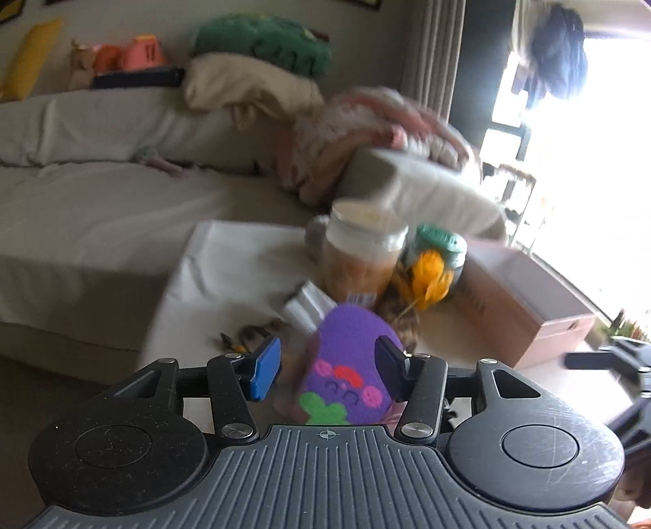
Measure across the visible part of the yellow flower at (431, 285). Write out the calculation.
Physical size ≈ 4.6 cm
Opposite edges: (415, 262), (441, 299)
Size in pixels = √((441 − 415)² + (299 − 262)²) = 45 px
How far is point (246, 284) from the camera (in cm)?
31.2
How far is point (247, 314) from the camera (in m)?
0.273
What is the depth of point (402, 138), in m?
0.586
